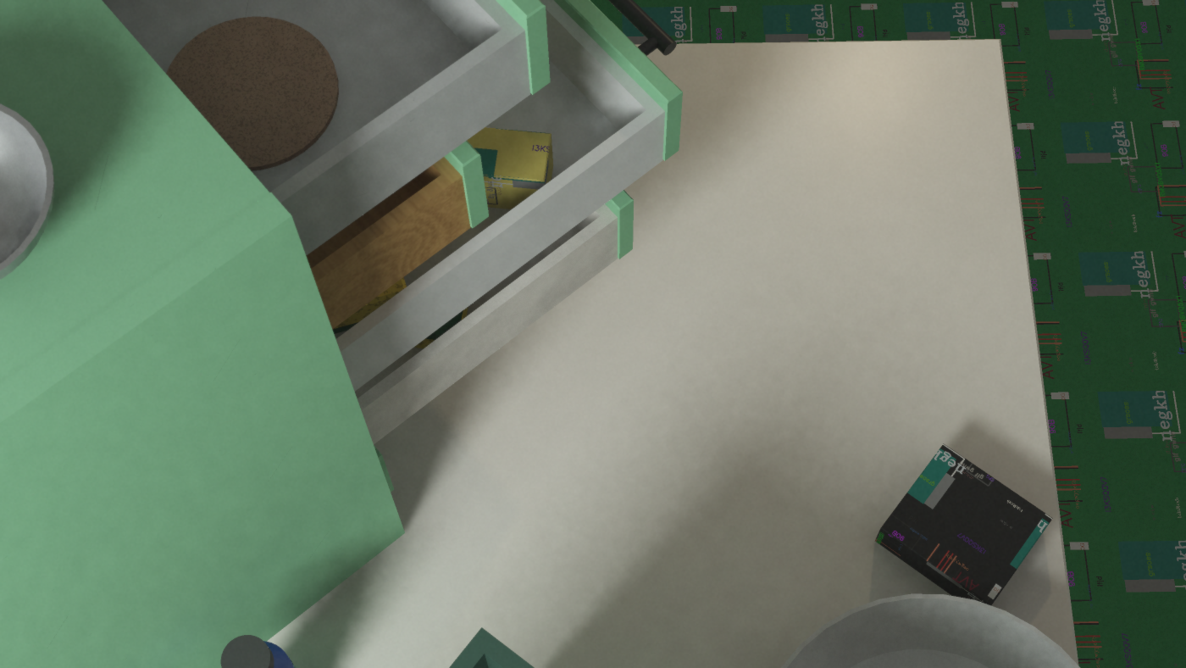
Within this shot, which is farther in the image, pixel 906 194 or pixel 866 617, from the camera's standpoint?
pixel 906 194

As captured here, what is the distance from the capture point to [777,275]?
1306 millimetres

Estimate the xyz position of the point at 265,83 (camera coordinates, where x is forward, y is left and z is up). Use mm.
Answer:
(926, 173, 132)

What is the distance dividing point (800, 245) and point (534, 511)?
11.27 inches

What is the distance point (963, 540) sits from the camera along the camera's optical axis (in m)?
1.19

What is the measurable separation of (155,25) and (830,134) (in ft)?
1.92

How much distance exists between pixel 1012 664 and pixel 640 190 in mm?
442

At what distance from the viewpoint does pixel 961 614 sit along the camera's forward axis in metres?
1.16

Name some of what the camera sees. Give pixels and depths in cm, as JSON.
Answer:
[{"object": "box", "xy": [962, 528], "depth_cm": 119.3}]

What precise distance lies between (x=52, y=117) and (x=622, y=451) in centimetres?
54.2

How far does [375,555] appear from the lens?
1221mm

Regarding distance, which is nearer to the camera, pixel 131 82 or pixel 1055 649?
pixel 131 82

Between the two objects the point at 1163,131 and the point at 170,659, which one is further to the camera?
the point at 1163,131

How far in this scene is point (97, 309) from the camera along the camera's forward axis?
30.73 inches

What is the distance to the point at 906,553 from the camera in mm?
1200

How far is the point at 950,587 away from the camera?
1192mm

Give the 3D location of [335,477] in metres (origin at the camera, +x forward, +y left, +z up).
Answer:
(1.065, 0.156, -0.087)

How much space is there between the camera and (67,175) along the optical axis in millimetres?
809
